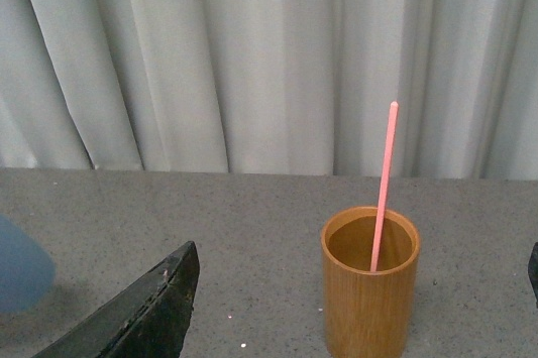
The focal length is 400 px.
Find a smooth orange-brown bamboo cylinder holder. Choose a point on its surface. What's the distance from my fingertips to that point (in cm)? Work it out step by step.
Where the fingertips would meet: pixel (355, 252), depth ≈ 10.0 cm
Smooth orange-brown bamboo cylinder holder: pixel (368, 306), depth ≈ 31.3 cm
Forward = object depth - fingertip depth = 31.3 - 10.0 = 21.3 cm
Right of the fingertips ≈ 2.8 cm
Down from the fingertips ≈ 9.0 cm
Straight-line distance = √(forward² + right² + down²) = √(21.3² + 2.8² + 9.0²) = 23.3 cm
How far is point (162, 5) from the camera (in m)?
0.506
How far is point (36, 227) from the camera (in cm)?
53.9
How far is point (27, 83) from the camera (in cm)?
57.9
